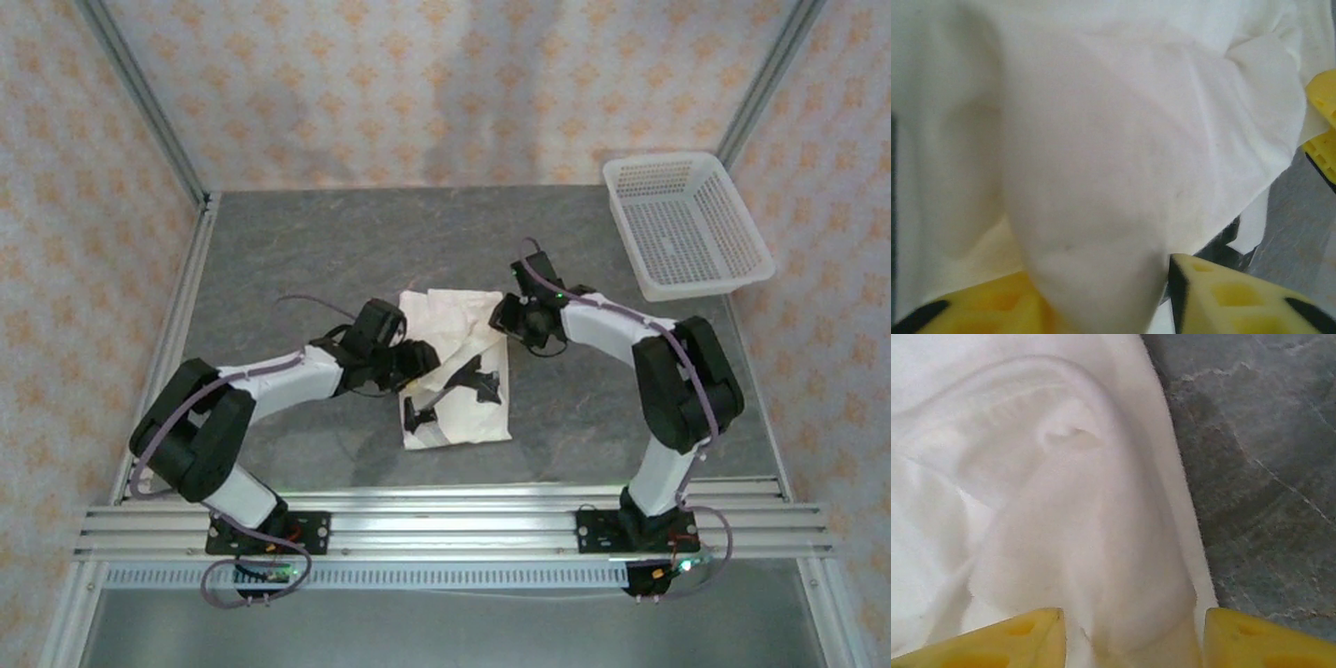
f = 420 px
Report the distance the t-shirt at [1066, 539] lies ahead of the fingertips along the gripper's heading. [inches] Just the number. 1.1
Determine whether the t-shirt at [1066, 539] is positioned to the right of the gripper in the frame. no
